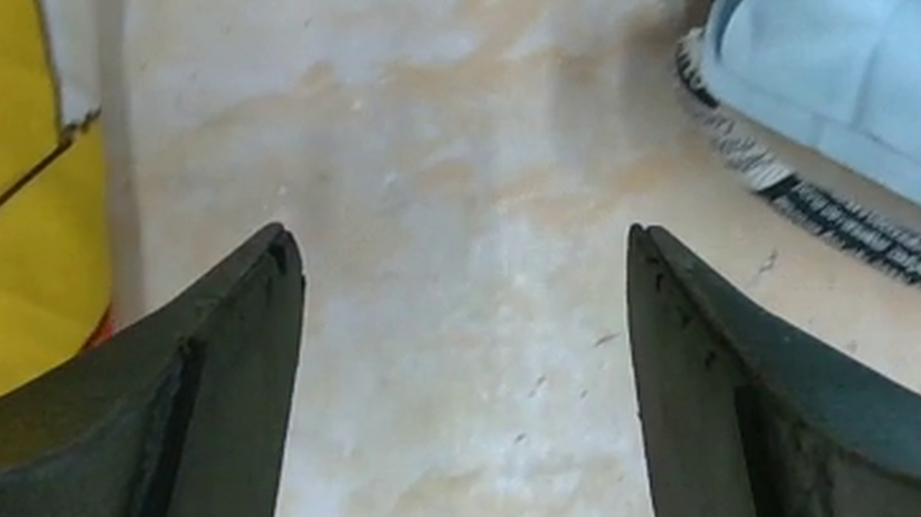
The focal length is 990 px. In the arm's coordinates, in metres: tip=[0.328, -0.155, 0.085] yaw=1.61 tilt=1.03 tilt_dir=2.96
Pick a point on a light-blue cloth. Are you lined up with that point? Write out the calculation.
Light-blue cloth: pixel (889, 29)
Where the gripper would land, going straight down: (363, 251)
Error right in the image ~ 0.121 m
Error up in the image ~ 0.051 m
Image right, in the arm's axes = (cos(yaw), sin(yaw)) = (cos(1.61), sin(1.61)) = (-0.039, 0.999)
Image up, in the arm's axes = (-sin(yaw), cos(yaw)) = (-0.999, -0.039)
Move = error right * image right + error up * image up = 0.121 * (-0.039, 0.999) + 0.051 * (-0.999, -0.039) = (-0.056, 0.119) m
Goal = tip + move = (0.328, -0.155) + (-0.056, 0.119) = (0.272, -0.036) m
Length of the move = sqrt((-0.056)**2 + 0.119**2) = 0.132 m
Lined up (within 0.02 m)? 0.132 >= 0.02, so no
